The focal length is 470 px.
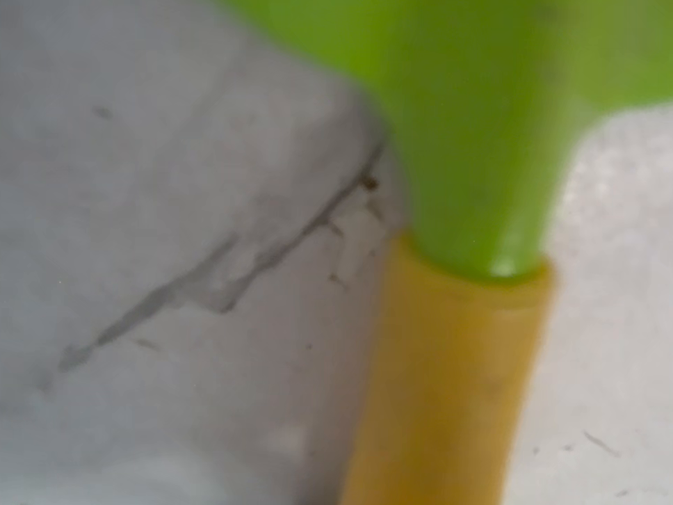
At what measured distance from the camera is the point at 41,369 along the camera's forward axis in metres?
0.068

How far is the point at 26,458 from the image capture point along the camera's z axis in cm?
7.9

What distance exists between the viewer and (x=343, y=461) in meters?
0.080

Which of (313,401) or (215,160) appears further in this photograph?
(313,401)

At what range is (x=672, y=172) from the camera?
0.048 m

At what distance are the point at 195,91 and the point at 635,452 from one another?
0.089 m

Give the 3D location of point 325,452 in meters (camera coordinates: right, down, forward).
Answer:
(-0.002, 0.032, 0.078)

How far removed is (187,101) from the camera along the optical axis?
0.152 feet

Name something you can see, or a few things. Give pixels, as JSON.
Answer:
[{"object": "green scoop", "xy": [493, 16]}]

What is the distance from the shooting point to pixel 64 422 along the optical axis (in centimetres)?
7.4

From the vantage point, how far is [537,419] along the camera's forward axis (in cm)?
7.3

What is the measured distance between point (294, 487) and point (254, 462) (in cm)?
1.0

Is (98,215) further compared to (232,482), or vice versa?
(232,482)

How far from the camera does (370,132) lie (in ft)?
0.155

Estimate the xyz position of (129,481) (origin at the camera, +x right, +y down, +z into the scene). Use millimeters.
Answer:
(-35, 37, 83)

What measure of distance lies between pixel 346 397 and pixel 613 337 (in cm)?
4.0

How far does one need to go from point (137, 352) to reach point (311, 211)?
0.103 feet
